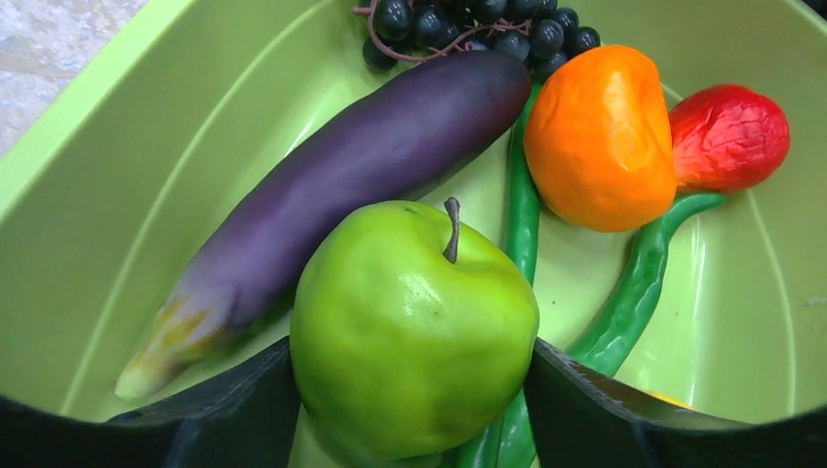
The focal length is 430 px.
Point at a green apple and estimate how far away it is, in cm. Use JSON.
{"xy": [414, 322], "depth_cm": 9.7}
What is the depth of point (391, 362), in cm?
9.9
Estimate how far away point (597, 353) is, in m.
0.185
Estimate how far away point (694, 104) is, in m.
0.224
